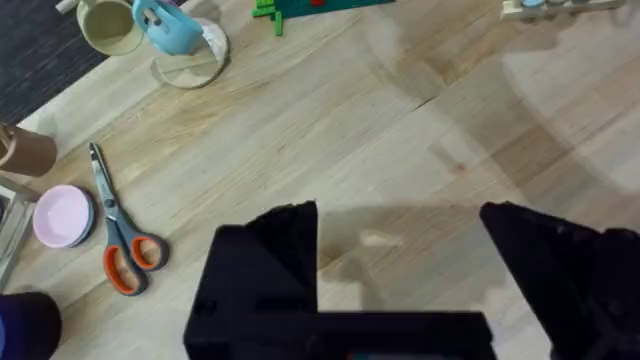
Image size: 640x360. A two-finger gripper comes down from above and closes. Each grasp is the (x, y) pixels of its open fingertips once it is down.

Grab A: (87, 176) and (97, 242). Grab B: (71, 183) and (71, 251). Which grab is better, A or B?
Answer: B

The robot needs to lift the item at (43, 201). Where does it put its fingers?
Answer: [[63, 251], [78, 183]]

